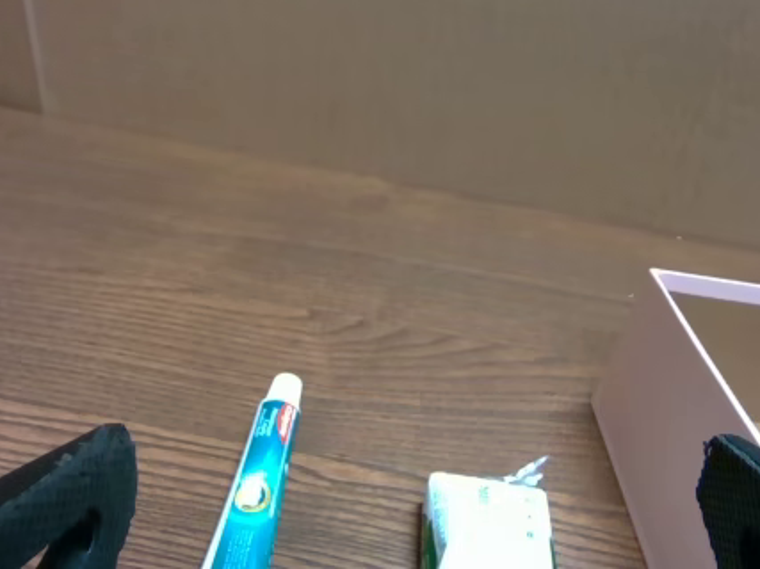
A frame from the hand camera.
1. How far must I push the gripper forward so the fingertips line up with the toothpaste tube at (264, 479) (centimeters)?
11.7 centimeters
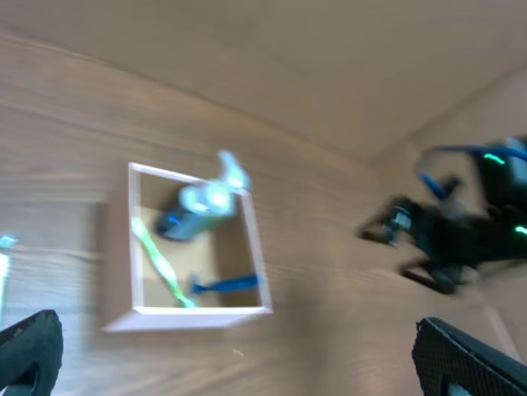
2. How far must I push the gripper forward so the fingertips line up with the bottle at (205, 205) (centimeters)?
36.8 centimeters
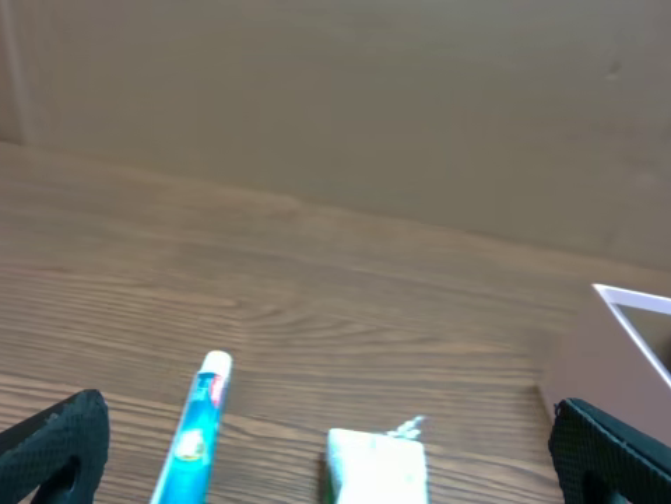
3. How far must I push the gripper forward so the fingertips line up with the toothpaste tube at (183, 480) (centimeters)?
8.9 centimeters
